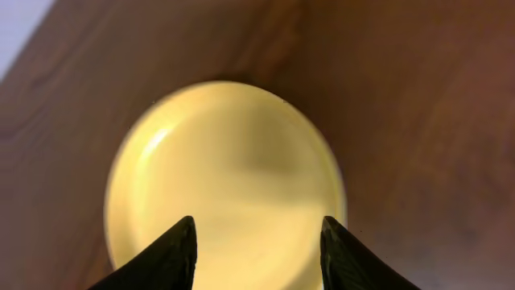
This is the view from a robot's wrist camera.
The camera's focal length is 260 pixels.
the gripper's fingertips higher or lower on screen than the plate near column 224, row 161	lower
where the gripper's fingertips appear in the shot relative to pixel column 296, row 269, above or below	above
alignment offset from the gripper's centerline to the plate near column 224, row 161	26 mm to the left, then 29 mm down
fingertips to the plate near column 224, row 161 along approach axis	114 mm
